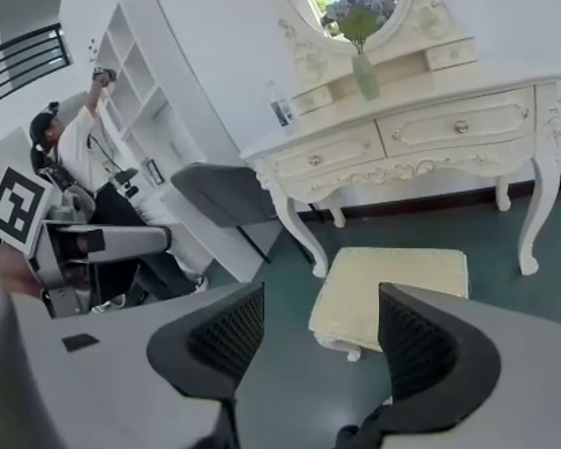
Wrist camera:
Q1. which is nearer, the spot at (162, 175) or the spot at (382, 45)
Tell me briefly.
A1. Closer: the spot at (382, 45)

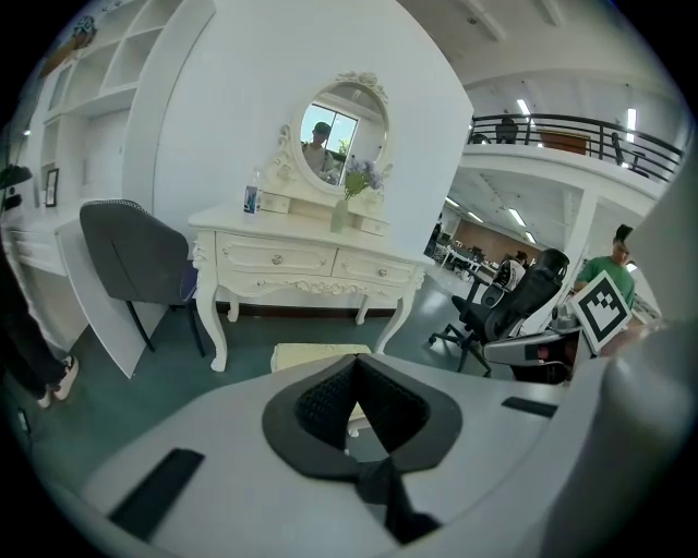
Q2. which is nearer, the stool at (311, 355) or the spot at (223, 291)
Tell me briefly.
A2. Closer: the stool at (311, 355)

